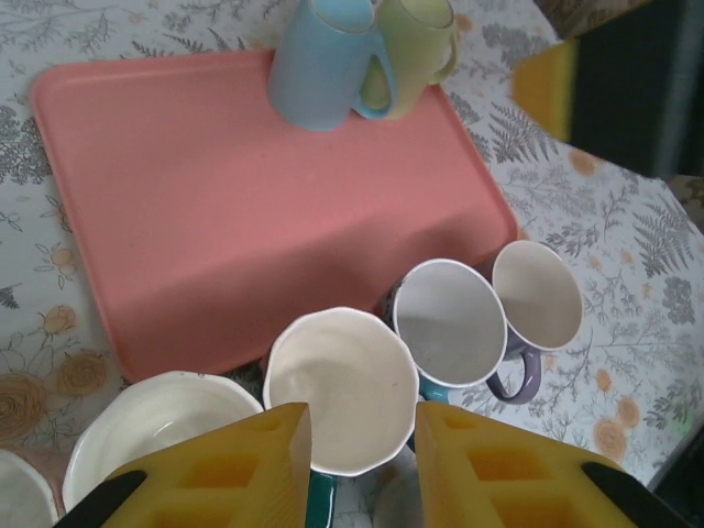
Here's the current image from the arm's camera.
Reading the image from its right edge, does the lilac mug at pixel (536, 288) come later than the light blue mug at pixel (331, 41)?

no

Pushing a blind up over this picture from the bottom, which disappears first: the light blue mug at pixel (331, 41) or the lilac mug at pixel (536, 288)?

the lilac mug

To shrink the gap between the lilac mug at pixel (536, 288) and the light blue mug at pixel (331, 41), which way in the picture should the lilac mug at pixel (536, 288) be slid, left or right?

left

